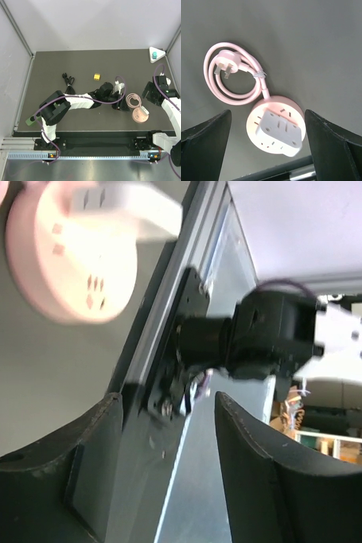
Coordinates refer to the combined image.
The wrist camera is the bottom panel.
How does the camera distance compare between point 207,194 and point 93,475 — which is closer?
point 93,475

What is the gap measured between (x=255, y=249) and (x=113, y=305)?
48.6 centimetres

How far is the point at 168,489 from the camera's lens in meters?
0.378

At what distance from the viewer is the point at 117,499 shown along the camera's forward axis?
0.296 m

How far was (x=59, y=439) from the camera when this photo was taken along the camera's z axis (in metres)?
0.087

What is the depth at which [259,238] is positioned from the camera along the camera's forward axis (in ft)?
2.004

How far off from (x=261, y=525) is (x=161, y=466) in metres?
0.304

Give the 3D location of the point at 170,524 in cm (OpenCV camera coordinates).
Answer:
(-1.3, 20.4, 38.8)

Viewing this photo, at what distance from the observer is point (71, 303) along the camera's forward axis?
202mm

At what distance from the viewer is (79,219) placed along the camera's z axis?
192 mm

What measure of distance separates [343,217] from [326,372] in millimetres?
361

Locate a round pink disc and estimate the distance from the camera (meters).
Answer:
[71,248], 0.201 meters

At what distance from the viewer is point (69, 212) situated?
0.196m

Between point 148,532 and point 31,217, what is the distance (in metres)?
0.324

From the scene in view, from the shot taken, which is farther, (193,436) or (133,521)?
(193,436)

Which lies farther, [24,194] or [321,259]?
[321,259]

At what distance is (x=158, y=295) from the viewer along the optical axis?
37.2 centimetres

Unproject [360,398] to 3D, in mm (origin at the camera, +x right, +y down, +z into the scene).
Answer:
(2046, 407, 3618)
